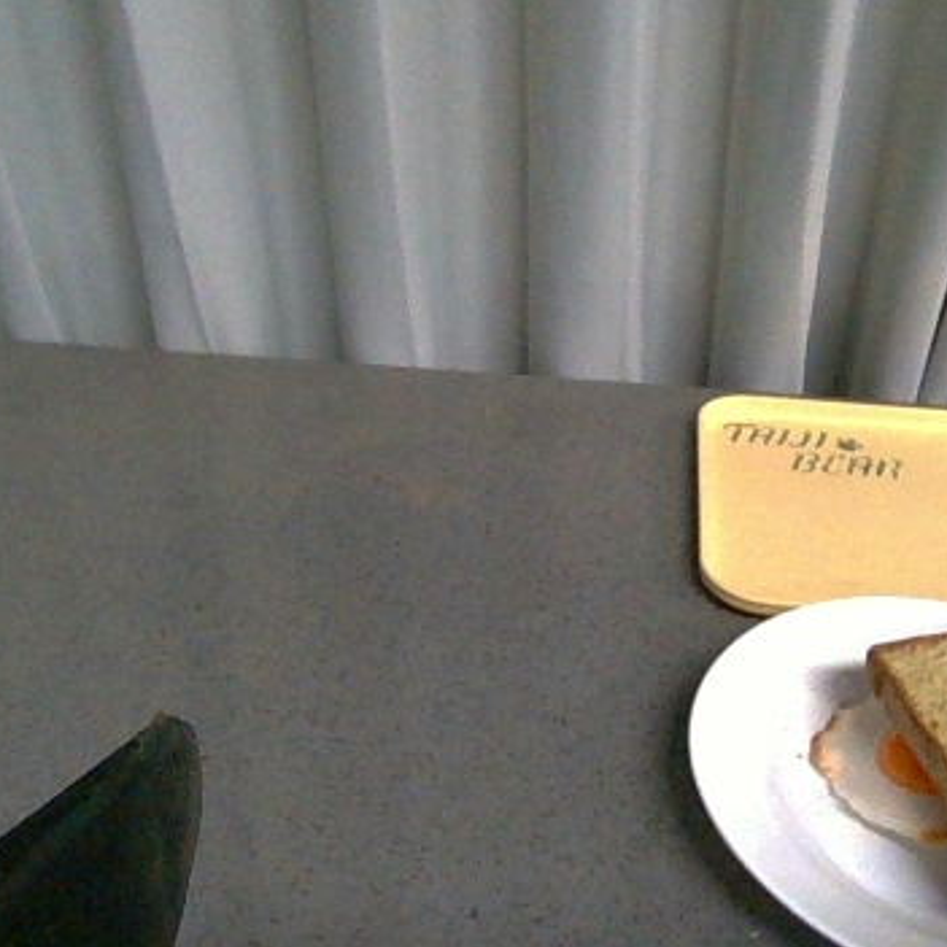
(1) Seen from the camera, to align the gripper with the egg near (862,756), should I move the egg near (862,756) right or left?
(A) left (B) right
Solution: A
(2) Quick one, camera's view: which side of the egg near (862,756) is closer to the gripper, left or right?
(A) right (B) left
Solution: B
